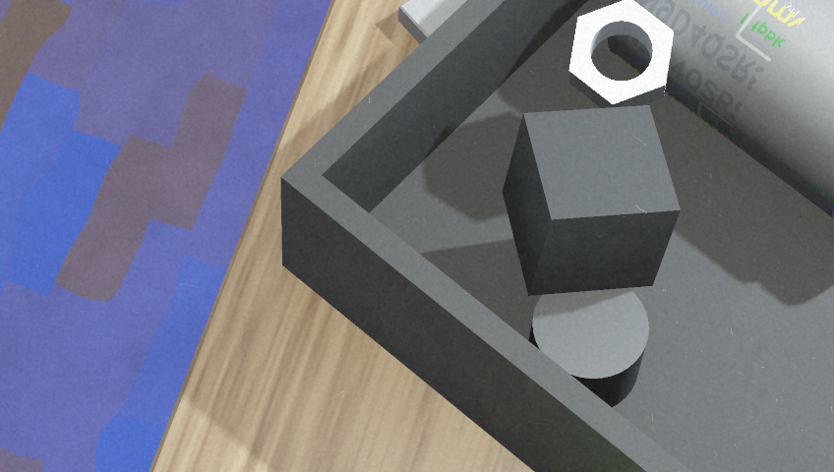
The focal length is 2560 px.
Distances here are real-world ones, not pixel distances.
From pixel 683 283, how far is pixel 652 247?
6.5 centimetres

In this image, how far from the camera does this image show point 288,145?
1.08 m

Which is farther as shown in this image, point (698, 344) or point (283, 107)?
point (283, 107)

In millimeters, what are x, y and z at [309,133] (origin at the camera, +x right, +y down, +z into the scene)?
(-45, -43, 1082)

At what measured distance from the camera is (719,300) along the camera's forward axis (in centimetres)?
104.9

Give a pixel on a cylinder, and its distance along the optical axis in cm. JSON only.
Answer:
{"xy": [594, 337], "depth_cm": 100.1}

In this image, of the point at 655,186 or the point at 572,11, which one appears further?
the point at 572,11

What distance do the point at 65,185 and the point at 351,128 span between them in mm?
789

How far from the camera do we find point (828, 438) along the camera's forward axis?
1022 millimetres

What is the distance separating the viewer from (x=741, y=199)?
1.07 m

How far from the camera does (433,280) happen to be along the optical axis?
968 millimetres

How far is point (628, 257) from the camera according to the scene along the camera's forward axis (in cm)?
99.4

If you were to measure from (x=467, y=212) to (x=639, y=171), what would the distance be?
0.10m

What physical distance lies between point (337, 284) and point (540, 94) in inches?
5.29

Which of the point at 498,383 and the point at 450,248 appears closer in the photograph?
the point at 498,383

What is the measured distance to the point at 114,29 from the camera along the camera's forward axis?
1.82 meters

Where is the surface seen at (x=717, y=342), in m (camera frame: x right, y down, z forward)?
(0.122, 0.043, 1.040)

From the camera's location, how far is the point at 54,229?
5.710 ft
